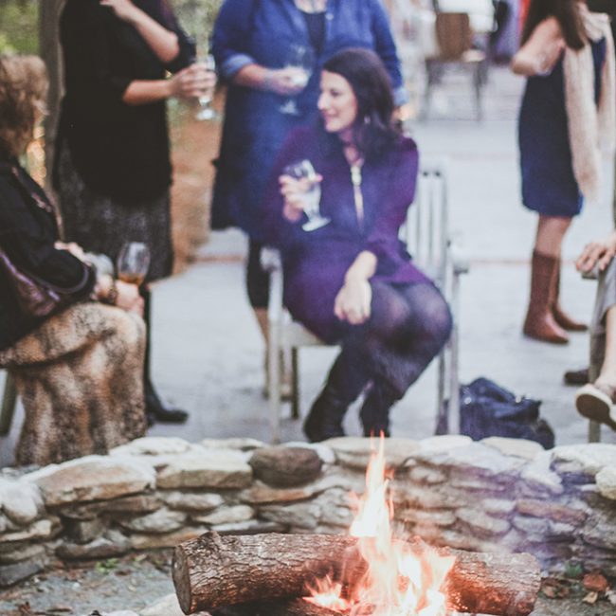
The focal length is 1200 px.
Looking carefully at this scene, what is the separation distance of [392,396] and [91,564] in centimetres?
118

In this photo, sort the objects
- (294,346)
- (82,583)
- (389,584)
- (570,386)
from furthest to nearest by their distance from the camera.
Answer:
(570,386)
(294,346)
(82,583)
(389,584)

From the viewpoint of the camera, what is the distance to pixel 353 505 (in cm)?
364

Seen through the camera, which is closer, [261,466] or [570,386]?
[261,466]

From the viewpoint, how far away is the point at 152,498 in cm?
357

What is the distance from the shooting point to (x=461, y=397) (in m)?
4.31

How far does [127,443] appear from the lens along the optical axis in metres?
3.88

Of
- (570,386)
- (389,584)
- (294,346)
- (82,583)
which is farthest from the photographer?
(570,386)

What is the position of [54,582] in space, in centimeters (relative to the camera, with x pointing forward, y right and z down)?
(343, -73, 79)

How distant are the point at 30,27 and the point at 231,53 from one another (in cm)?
686

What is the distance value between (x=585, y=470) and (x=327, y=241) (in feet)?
4.49

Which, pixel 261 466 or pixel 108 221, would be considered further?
pixel 108 221

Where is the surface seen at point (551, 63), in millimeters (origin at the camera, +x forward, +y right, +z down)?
(5191, 1053, -1061)

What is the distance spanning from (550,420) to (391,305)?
92 cm

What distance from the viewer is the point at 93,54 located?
416 centimetres

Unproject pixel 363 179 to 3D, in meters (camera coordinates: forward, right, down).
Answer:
(4.34, 0.20, -0.47)

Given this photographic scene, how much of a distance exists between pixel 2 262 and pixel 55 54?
72.3 inches

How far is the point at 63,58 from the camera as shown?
4.30 metres

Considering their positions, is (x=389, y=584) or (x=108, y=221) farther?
(x=108, y=221)

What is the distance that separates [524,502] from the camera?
3453 mm

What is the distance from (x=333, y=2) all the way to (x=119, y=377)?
1726 millimetres

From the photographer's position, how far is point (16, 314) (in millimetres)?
3668

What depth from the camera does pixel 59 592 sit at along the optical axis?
3.38 metres
